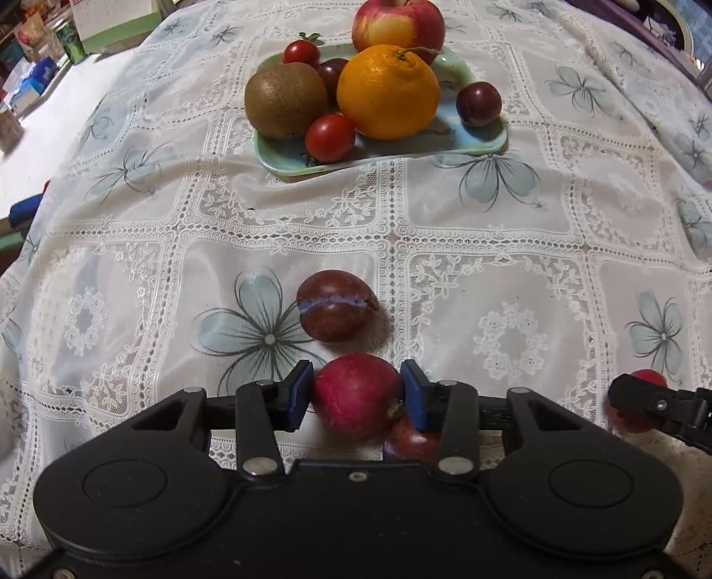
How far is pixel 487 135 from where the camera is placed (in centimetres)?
22.5

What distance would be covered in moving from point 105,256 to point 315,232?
0.145 m

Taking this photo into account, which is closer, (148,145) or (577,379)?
(577,379)

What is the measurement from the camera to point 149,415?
0.073 m

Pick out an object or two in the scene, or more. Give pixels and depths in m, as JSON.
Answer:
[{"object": "kiwi", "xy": [285, 100], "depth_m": 0.185}, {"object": "red round fruit", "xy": [357, 393], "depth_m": 0.125}, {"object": "apple", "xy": [398, 19], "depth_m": 0.180}, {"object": "pale green plate", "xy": [378, 153], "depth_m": 0.212}, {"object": "dark plum", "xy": [336, 305], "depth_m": 0.154}]

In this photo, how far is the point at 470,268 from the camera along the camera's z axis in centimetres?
18.6

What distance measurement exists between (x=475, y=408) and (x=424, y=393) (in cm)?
2.6

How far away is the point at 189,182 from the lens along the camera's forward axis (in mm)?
195

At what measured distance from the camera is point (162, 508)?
4.1 cm

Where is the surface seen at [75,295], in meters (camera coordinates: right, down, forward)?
(-0.193, 0.003, 0.164)

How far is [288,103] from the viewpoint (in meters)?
0.186

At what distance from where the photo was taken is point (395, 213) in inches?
7.79

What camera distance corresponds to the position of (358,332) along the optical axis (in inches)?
6.25

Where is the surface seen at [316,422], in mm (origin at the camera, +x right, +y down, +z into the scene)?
(-22, 67, 157)

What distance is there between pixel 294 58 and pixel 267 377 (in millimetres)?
242

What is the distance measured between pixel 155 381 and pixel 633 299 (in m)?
0.303

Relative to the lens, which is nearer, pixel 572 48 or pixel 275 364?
pixel 275 364

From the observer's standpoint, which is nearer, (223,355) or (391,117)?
(223,355)
